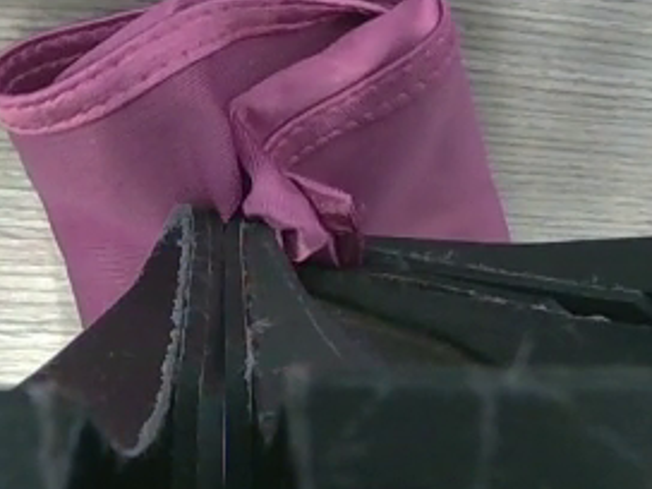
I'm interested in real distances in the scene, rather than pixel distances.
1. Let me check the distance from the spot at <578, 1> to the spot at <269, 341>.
Straight line: 123 millimeters.
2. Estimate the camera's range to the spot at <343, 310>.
Looks like 148 millimeters.
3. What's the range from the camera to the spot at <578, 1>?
The depth is 188 millimeters.
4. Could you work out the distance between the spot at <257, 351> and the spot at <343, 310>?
They're about 56 millimeters apart.
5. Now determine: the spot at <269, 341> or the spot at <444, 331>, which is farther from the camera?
The spot at <444, 331> is deeper.
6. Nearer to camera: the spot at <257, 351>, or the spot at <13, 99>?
The nearer one is the spot at <257, 351>.
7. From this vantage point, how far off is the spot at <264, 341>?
95 millimeters.
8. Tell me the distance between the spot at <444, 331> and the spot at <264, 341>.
The distance is about 42 millimeters.
